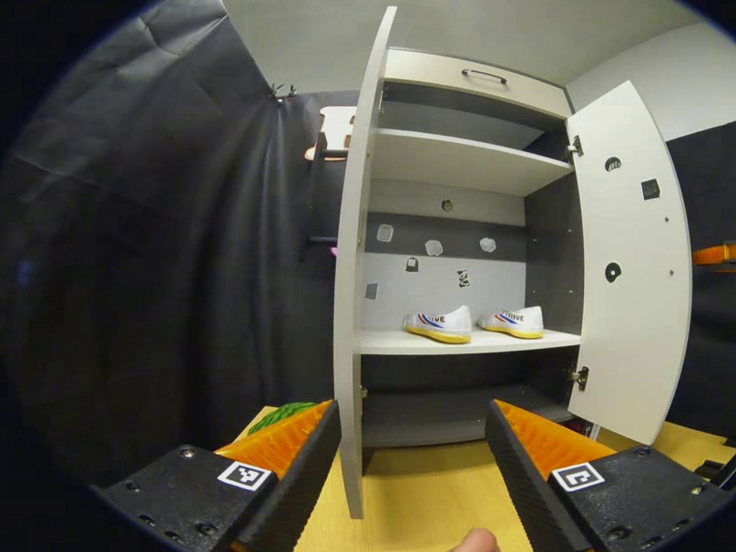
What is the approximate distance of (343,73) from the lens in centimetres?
106.5

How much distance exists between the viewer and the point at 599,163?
40.7cm

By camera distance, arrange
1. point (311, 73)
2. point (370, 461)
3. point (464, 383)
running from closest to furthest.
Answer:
point (370, 461)
point (464, 383)
point (311, 73)

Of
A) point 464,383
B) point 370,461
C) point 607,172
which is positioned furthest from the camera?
point 464,383

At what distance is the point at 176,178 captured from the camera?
0.53m

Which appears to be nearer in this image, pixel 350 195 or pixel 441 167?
pixel 350 195

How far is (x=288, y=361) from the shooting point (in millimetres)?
921

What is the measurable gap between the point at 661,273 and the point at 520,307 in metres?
0.49

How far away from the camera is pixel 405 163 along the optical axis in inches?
23.72

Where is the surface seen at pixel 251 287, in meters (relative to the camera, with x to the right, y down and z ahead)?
(-0.381, 0.041, 0.898)

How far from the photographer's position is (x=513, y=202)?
0.74 m

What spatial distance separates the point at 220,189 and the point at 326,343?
2.105 ft

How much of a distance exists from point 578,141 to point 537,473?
0.71 metres

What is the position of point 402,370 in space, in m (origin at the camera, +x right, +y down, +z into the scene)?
(0.083, 0.280, 0.722)

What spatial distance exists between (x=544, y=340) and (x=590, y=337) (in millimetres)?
105

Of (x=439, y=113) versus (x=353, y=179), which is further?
(x=439, y=113)

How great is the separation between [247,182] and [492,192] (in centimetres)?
79.4

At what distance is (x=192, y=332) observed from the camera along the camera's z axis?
654 millimetres

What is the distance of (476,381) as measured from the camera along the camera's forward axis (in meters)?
0.74

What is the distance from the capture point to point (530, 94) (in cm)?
48.0

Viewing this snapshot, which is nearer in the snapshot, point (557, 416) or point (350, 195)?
point (350, 195)

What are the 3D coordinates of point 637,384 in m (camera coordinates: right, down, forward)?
(0.443, 0.216, 0.297)

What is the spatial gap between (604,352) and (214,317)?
3.152ft
